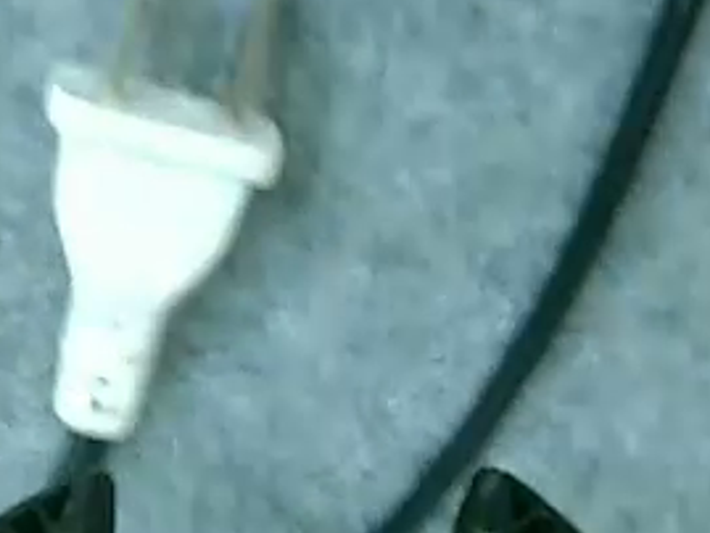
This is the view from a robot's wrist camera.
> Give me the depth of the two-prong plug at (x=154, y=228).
129 mm.
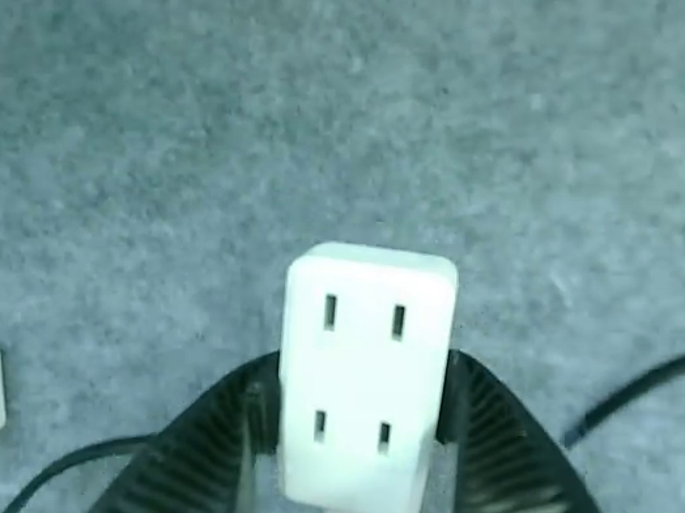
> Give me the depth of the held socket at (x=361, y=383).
109 mm.
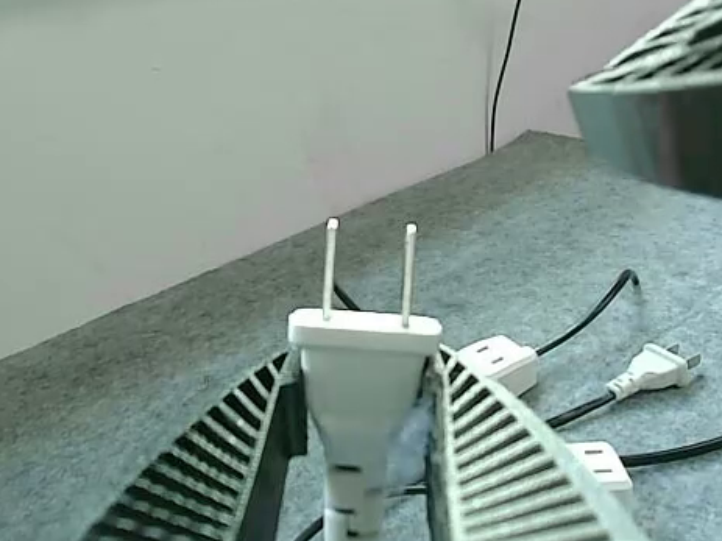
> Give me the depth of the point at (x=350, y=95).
582 mm.
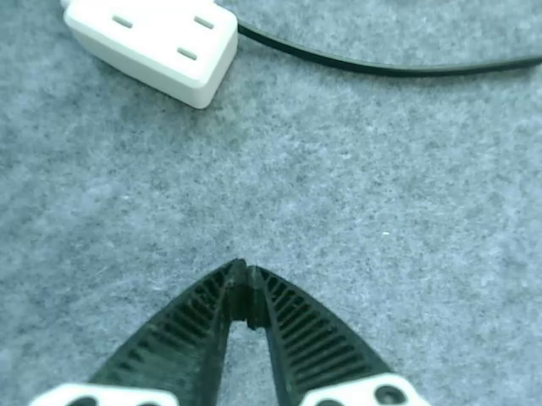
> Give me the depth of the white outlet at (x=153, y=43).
120 mm.
